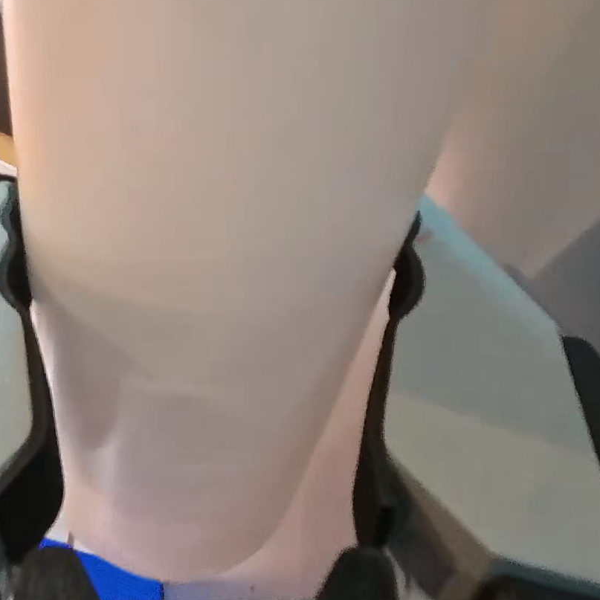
From the camera's viewpoint, the closer of the spot at (508, 94) and the spot at (321, 401) is the spot at (321, 401).
Comparing the spot at (563, 543) and the spot at (334, 543), the smaller distance from the camera belongs to the spot at (563, 543).
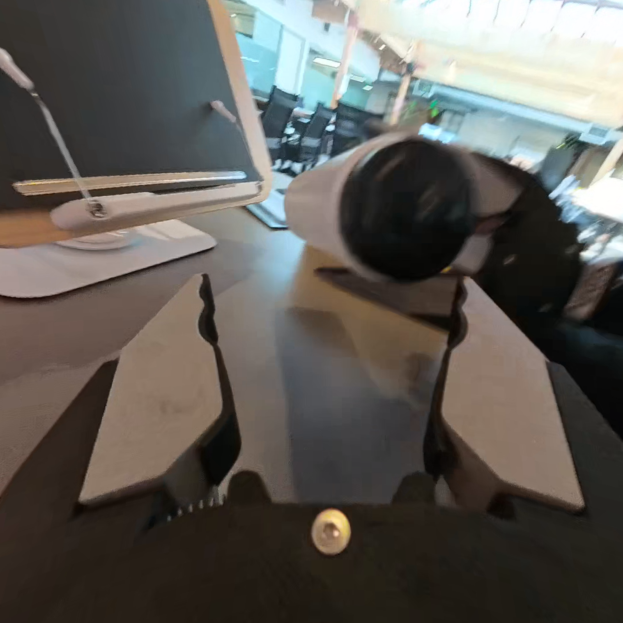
From the camera's viewpoint, the closer of the spot at (573, 257) and the spot at (578, 372) is the spot at (573, 257).
Comparing the spot at (141, 170) and the spot at (159, 535), the smaller distance from the camera belongs to the spot at (159, 535).
